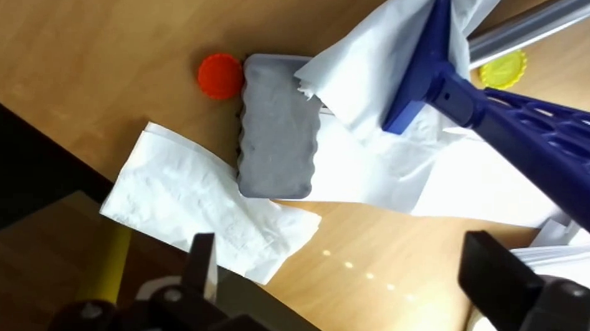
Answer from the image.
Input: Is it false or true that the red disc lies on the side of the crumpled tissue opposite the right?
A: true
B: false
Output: A
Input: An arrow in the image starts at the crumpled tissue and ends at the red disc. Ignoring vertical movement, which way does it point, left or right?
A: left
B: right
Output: A
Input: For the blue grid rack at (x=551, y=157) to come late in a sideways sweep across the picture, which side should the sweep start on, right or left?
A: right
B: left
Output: B
